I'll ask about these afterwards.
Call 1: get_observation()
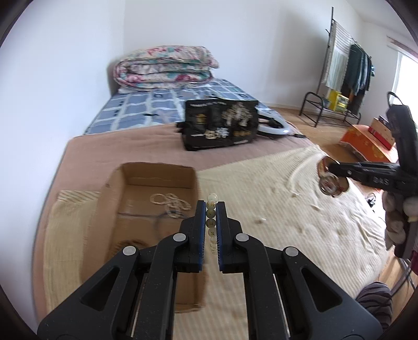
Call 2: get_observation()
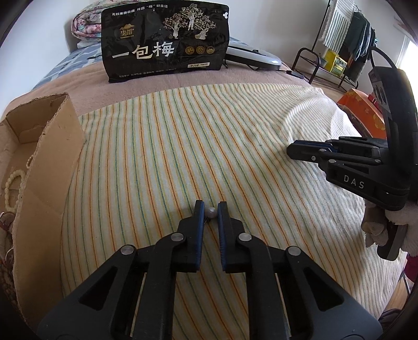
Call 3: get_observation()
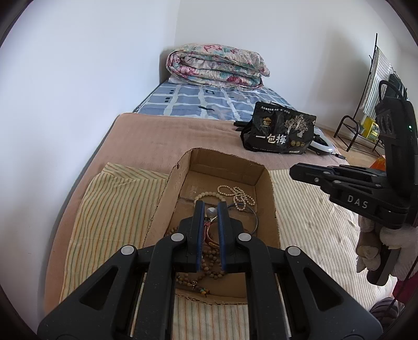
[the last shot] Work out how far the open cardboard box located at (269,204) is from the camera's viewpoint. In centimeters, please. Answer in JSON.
{"estimate_cm": 26.2}
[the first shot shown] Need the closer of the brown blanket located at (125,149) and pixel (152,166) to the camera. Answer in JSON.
{"estimate": "pixel (152,166)"}
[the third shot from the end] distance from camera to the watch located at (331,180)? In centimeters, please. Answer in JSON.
{"estimate_cm": 16.4}
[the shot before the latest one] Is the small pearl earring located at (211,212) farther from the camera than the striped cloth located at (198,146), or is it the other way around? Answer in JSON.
{"estimate": "striped cloth"}
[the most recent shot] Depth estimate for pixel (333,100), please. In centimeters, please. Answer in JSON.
{"estimate_cm": 154.5}
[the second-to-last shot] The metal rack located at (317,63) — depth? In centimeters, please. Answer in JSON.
{"estimate_cm": 118.5}
